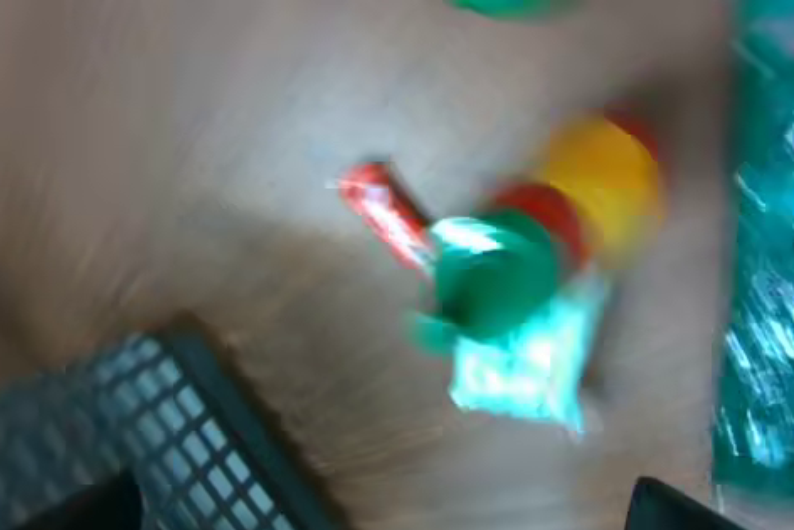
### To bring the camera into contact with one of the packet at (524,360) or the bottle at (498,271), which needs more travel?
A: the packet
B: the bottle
A: the packet

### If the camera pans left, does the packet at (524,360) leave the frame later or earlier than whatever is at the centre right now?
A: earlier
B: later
A: earlier

